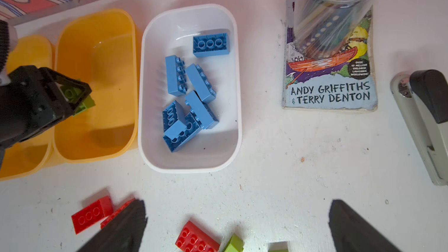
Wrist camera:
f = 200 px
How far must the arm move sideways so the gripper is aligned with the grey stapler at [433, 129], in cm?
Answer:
Something like 26.5 cm right.
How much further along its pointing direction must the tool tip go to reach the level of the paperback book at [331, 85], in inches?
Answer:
Looks like 8.6 in.
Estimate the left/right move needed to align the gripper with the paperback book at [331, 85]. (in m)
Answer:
Roughly 0.152 m right for the paperback book at [331, 85].
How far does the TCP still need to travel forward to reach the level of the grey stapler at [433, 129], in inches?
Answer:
Still 6.0 in.
